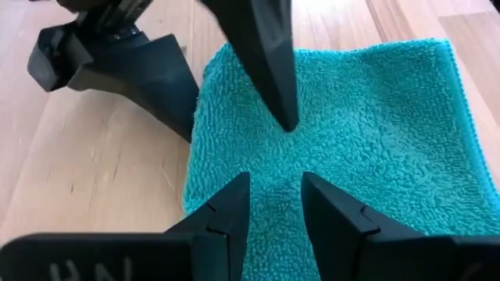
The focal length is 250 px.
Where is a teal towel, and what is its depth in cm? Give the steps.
Position in the image: (375, 140)
Endpoints: (188, 164), (484, 156)
Size in pixels = √((484 - 188)² + (164 - 156)²) = 296 px
Real size ≈ 15.1 cm
Distance = focal length · real size / size in pixels = 250 · 15.1 / 296 = 12.8 cm
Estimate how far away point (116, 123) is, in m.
0.158
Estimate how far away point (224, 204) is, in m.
0.076
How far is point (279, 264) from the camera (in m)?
0.115
